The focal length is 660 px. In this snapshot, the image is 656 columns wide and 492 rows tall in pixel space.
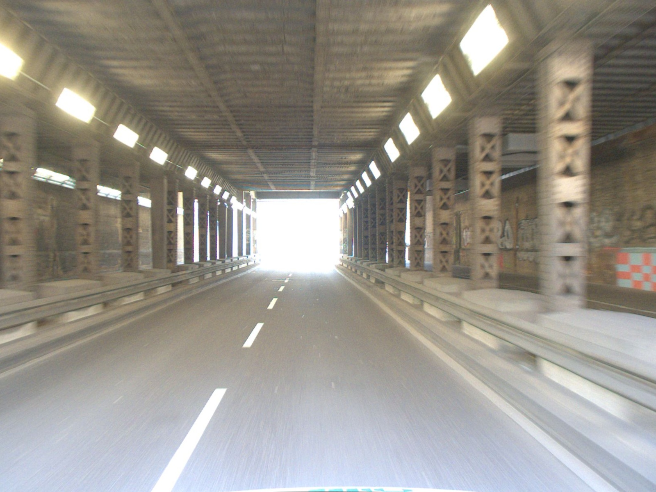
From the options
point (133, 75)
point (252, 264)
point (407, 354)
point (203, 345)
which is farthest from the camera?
point (252, 264)

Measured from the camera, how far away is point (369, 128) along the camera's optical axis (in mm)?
19211

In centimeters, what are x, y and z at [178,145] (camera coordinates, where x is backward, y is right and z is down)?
(-2190, -497, -316)

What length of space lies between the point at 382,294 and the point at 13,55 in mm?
11353

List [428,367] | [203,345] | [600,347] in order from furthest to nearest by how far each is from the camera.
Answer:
[203,345] > [428,367] > [600,347]

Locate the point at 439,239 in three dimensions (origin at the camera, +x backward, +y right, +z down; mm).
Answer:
(-14541, 2456, -132)

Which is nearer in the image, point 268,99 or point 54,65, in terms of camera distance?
point 54,65

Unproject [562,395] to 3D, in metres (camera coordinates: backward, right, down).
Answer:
(-6.06, 2.14, 1.30)

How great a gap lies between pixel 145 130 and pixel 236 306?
5359mm

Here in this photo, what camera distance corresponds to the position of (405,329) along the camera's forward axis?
12.1 m

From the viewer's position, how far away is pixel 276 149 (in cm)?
2321

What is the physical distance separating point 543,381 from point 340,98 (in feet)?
32.3

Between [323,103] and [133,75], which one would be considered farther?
[323,103]

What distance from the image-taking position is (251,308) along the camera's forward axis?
15737 millimetres

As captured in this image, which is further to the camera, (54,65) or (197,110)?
(197,110)

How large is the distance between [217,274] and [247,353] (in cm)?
2199

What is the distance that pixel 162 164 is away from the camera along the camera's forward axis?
2049 cm

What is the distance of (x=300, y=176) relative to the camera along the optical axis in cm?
3265

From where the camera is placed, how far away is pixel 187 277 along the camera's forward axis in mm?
22802

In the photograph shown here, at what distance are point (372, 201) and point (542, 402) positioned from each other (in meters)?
24.5

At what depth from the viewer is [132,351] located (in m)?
9.75

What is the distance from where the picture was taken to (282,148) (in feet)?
76.0

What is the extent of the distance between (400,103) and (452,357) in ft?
26.4
